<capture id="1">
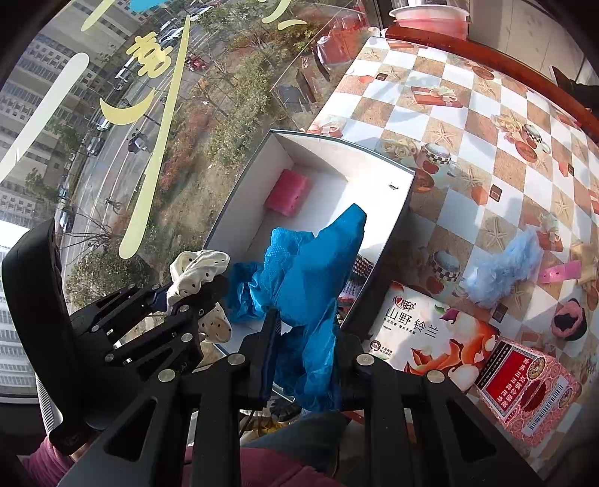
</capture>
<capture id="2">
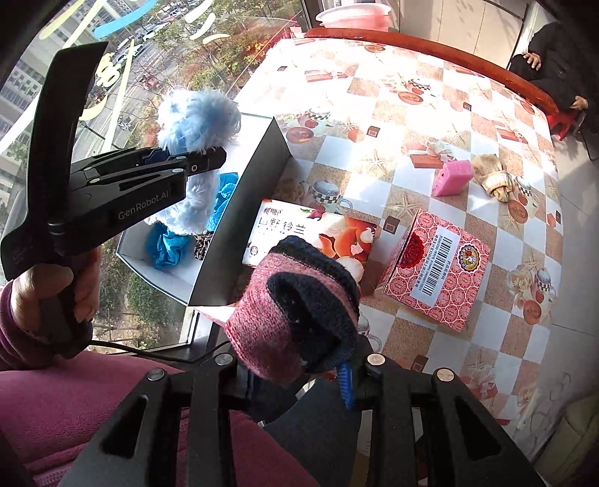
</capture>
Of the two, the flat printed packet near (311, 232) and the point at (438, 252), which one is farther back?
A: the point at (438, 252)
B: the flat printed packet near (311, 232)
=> B: the flat printed packet near (311, 232)
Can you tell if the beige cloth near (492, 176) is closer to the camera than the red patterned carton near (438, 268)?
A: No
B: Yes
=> A: No
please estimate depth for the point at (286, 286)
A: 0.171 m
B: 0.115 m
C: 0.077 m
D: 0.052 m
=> C: 0.077 m
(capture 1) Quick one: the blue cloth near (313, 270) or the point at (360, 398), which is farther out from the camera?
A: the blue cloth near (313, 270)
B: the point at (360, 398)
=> A: the blue cloth near (313, 270)
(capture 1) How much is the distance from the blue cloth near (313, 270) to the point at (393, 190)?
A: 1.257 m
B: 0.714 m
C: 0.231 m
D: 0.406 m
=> C: 0.231 m
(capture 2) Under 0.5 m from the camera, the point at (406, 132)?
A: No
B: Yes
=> B: Yes
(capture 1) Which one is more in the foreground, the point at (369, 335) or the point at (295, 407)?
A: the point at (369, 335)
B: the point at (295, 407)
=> A: the point at (369, 335)
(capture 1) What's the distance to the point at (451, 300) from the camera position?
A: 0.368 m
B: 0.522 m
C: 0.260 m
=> C: 0.260 m
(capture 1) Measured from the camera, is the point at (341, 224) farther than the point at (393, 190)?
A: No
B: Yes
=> A: No
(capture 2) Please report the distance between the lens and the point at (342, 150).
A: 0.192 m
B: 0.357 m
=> B: 0.357 m
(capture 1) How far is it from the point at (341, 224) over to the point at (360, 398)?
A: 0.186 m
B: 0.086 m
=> B: 0.086 m
